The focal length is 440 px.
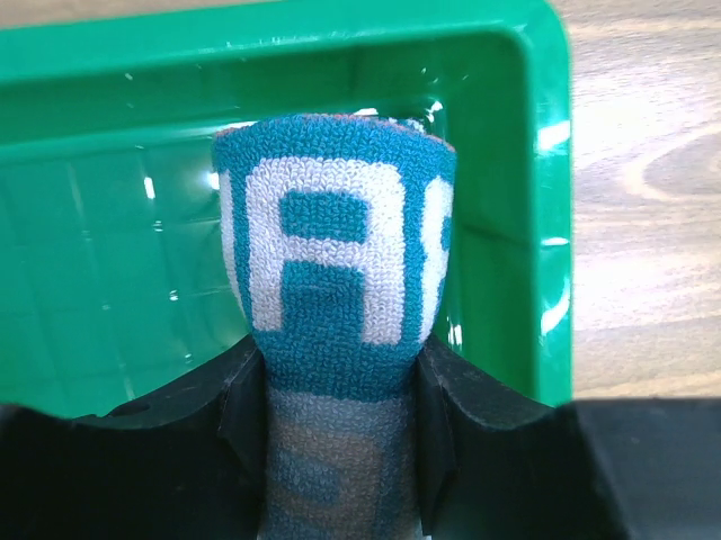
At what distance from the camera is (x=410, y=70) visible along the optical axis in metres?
0.124

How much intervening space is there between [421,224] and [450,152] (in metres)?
0.019

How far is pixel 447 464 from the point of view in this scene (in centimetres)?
7.4

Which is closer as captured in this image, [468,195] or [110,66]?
[110,66]

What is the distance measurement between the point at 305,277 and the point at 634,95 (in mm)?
154

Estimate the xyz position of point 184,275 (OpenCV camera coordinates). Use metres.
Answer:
(-0.066, 0.000, 0.163)

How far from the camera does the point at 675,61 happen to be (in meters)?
0.165

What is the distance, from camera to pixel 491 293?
145mm

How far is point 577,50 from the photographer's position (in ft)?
0.528

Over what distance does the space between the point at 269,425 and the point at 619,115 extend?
0.167m

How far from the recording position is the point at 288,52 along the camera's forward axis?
101 millimetres

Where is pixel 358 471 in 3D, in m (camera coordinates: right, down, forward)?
(-0.001, 0.045, 0.100)

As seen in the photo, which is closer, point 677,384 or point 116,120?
point 116,120

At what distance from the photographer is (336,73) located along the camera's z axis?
12.1 cm

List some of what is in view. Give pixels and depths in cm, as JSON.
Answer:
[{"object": "rolled terry towel", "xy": [338, 248], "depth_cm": 8.9}, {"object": "tray floor", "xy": [100, 260], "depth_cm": 15.8}]

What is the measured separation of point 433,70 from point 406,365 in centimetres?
8.5

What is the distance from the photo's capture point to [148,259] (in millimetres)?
160

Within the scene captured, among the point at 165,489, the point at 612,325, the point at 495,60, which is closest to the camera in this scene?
the point at 165,489
